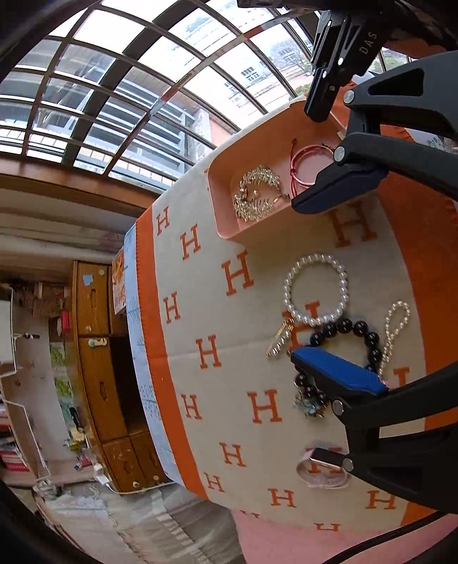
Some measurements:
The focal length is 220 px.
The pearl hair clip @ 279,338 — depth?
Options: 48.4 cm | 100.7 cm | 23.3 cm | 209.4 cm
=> 23.3 cm
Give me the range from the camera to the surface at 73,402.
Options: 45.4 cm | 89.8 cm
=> 89.8 cm
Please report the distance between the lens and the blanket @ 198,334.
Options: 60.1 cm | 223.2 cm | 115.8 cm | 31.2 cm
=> 31.2 cm
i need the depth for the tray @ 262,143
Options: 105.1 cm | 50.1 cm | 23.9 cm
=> 23.9 cm
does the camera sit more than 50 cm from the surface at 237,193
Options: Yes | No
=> No
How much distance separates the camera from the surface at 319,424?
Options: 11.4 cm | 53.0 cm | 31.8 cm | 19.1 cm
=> 19.1 cm
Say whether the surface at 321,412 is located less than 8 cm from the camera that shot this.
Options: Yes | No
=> No
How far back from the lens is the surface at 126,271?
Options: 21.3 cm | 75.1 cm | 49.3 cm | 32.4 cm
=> 49.3 cm
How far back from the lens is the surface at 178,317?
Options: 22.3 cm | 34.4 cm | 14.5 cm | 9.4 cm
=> 34.4 cm
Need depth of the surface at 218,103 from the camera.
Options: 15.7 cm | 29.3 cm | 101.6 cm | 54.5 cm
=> 54.5 cm
